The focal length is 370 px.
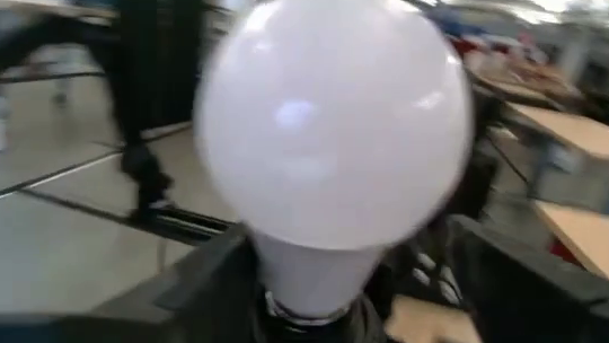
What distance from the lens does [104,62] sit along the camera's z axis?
0.64 m

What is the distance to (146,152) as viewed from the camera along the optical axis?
0.76m

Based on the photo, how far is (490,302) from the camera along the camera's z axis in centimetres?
8.1

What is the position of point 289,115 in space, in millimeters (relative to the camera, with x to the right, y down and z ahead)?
(-3, -11, 74)

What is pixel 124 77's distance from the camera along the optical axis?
2.198 feet

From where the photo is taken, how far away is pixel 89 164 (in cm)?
297.9

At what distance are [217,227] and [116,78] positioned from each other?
0.35 meters

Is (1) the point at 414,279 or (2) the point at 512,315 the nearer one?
(2) the point at 512,315

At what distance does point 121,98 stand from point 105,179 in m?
2.39

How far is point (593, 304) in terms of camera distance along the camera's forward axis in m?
0.06

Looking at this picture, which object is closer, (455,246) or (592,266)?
(455,246)

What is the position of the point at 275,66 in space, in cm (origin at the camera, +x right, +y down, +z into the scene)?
(-0.6, -2.1, 7.3)

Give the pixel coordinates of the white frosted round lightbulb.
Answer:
[336, 116]

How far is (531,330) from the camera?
68 millimetres

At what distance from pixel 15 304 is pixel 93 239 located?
0.53m

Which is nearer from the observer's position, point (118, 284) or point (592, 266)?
point (592, 266)

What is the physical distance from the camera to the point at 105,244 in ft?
6.60

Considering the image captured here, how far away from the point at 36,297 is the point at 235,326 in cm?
196.7
